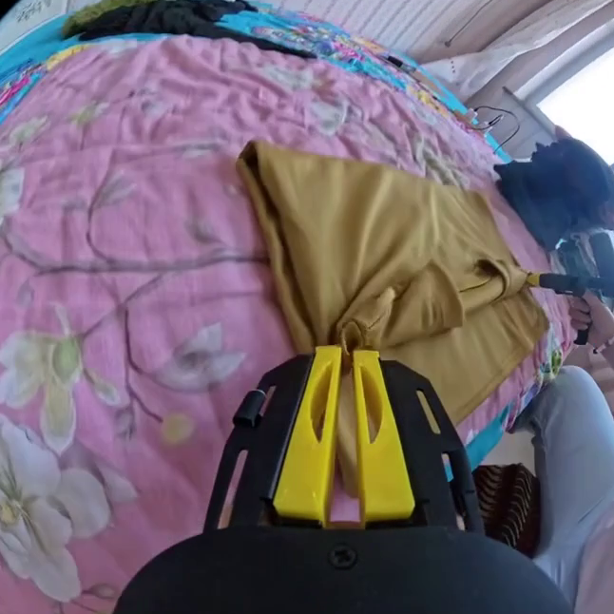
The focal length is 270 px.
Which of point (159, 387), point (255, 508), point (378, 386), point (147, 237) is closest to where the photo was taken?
point (255, 508)

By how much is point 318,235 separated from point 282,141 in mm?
177

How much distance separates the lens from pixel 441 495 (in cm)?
5.1

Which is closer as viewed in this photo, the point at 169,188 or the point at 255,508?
the point at 255,508

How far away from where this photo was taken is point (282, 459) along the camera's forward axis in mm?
68

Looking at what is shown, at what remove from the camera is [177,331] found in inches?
6.98

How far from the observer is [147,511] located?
0.399 ft

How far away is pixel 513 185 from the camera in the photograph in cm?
65.4

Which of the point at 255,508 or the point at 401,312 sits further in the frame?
the point at 401,312

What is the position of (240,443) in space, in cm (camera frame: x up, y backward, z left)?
(-4.1, -7.4, 2.2)

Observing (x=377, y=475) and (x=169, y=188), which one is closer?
(x=377, y=475)

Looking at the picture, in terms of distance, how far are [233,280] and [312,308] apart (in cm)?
6.6

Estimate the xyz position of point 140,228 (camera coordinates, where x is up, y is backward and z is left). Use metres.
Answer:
(0.066, -0.195, 0.136)

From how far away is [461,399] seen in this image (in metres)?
0.24

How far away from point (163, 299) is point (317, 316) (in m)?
0.12

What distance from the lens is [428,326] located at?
0.788 feet

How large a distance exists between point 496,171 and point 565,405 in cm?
77.2

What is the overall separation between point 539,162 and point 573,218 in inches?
9.31

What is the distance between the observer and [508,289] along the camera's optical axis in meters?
0.34

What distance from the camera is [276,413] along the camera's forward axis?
84 millimetres

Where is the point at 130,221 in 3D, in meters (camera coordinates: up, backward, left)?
(0.073, -0.194, 0.146)

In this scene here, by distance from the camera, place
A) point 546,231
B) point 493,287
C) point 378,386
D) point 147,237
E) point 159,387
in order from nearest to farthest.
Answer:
point 378,386
point 159,387
point 147,237
point 493,287
point 546,231

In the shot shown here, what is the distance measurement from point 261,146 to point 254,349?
0.21m
